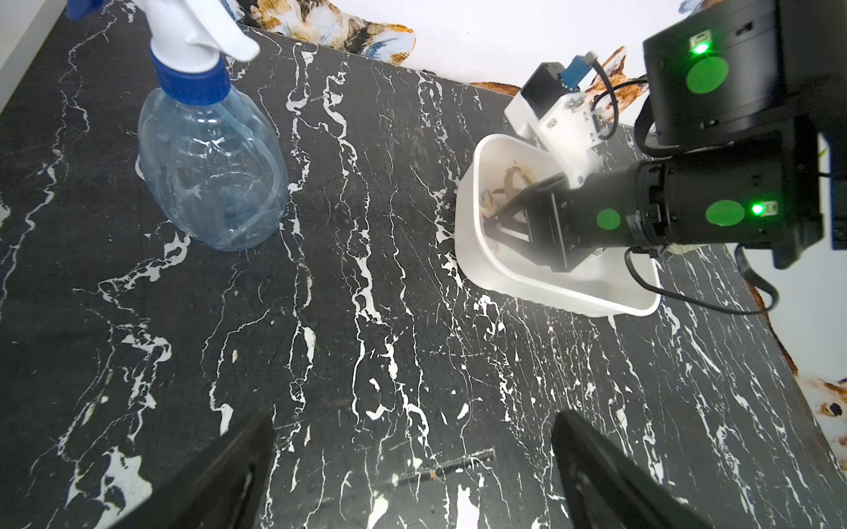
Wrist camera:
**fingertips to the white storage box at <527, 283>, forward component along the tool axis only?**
Around 6.6 inches

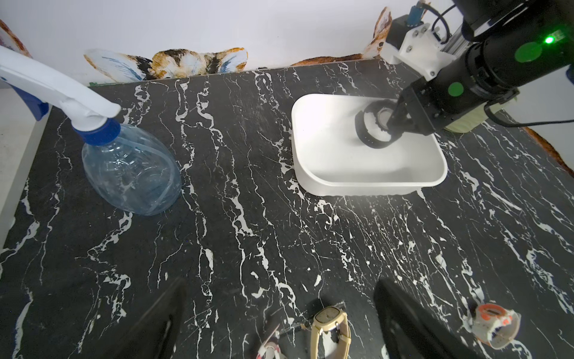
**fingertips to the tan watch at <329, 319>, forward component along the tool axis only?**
Around 3.0 inches

